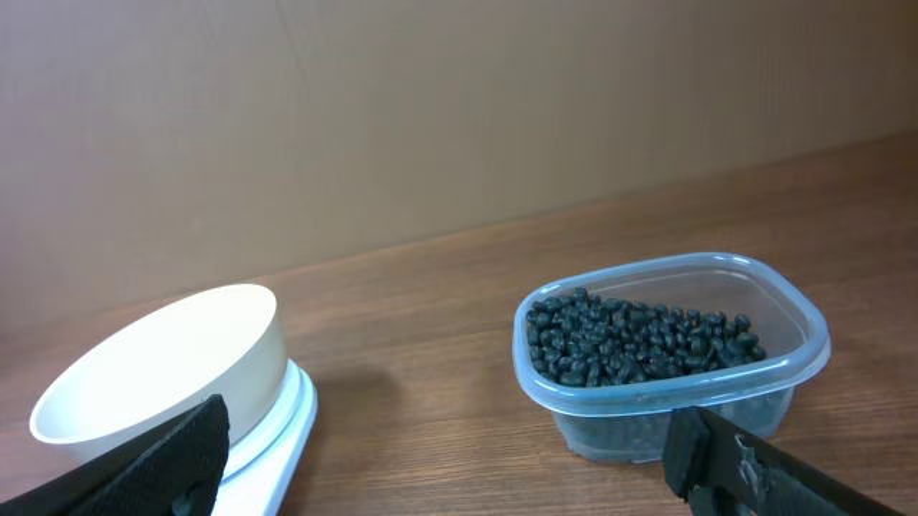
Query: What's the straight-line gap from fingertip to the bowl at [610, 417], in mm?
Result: 171 millimetres
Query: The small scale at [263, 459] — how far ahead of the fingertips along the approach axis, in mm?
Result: 161 millimetres
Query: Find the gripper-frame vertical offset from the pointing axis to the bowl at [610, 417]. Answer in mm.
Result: Down by 103 millimetres
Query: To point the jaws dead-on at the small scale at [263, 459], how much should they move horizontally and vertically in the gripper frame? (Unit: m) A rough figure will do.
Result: Left by 0.13 metres, then down by 0.19 metres
